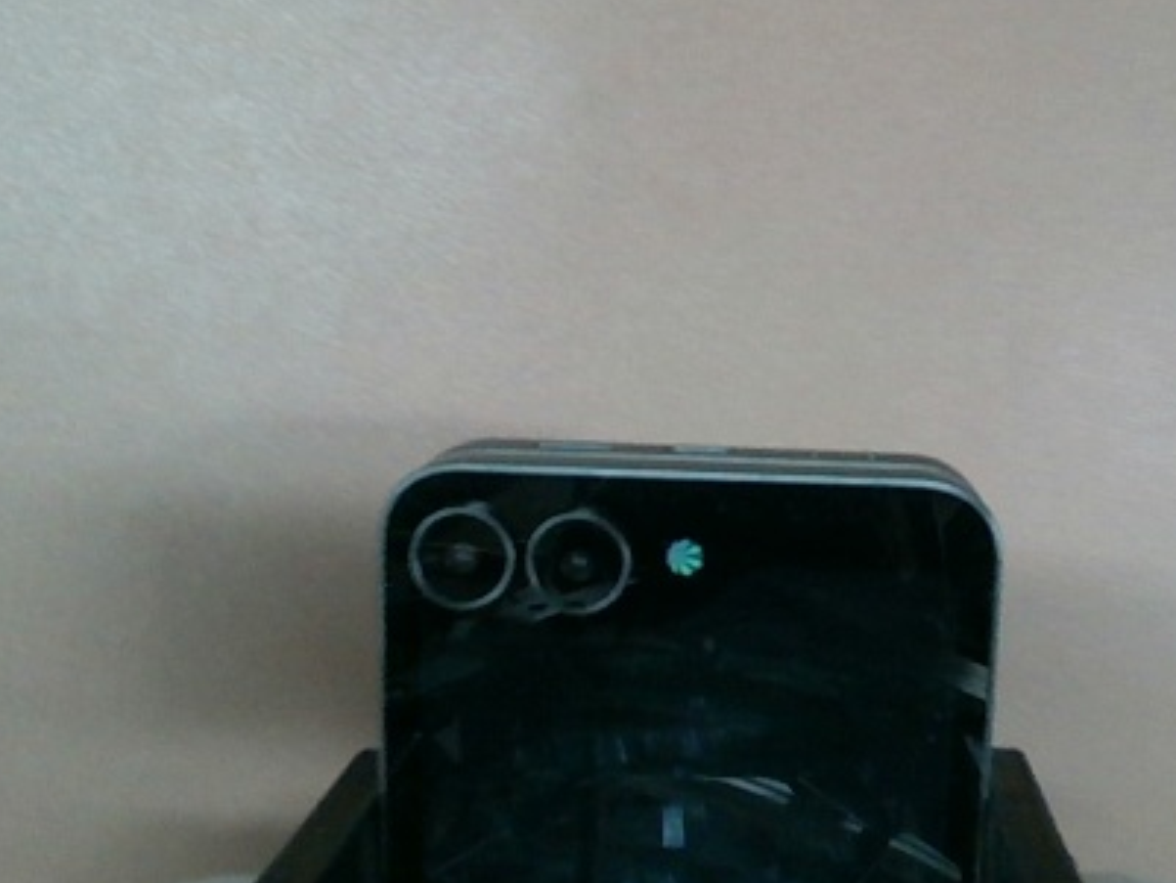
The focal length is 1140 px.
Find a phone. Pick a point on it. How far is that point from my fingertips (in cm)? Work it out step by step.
Where the fingertips would meet: at (688, 794), depth ≈ 16.4 cm
Phone: at (687, 676), depth ≈ 13.5 cm
Forward = object depth − fingertip depth = 13.5 − 16.4 = -2.9 cm
Right of the fingertips ≈ 0.2 cm
Down from the fingertips ≈ -2.5 cm
Total distance = √(forward² + right² + down²) = √((-2.9)² + 0.2² + (-2.5)²) = 3.8 cm
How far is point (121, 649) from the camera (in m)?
0.162
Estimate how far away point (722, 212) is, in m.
0.183
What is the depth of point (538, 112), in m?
0.176
